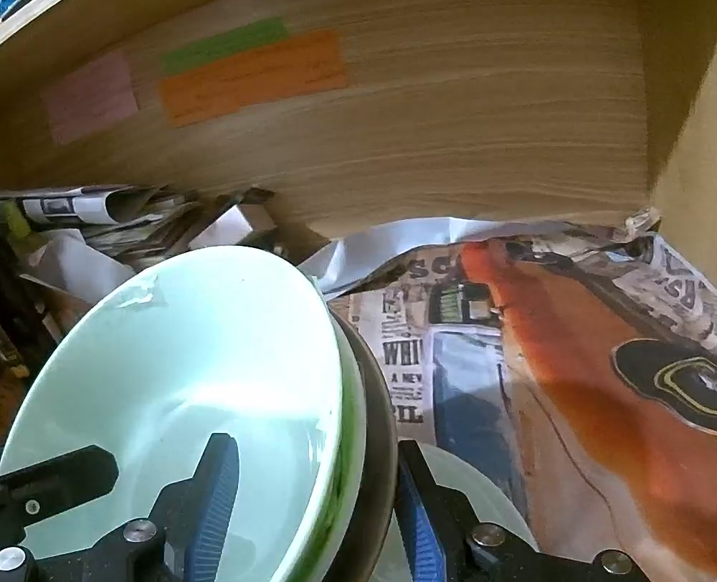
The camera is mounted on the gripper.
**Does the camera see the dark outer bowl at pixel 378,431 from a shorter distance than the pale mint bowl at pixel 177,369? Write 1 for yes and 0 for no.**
1

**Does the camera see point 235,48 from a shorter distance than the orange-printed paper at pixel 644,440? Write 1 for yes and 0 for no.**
0

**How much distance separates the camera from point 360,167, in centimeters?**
44.4 cm or so.

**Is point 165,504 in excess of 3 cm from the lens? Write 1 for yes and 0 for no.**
1

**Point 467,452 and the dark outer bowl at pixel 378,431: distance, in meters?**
~0.156 m

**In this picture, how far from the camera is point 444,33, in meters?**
The depth is 0.373 m.

